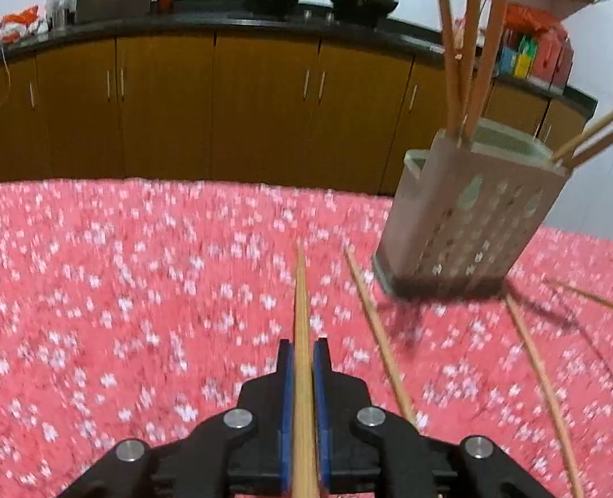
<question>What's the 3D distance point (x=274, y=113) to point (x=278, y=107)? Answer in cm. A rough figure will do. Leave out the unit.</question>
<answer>3</answer>
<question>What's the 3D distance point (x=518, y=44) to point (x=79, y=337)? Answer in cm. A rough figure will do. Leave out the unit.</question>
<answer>233</answer>
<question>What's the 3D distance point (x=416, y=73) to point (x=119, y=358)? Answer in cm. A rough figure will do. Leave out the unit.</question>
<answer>142</answer>
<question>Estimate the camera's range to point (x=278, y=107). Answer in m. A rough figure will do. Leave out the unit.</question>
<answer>1.28</answer>
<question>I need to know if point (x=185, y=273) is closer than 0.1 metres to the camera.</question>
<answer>No</answer>
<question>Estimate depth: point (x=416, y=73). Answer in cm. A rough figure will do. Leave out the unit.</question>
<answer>124</answer>
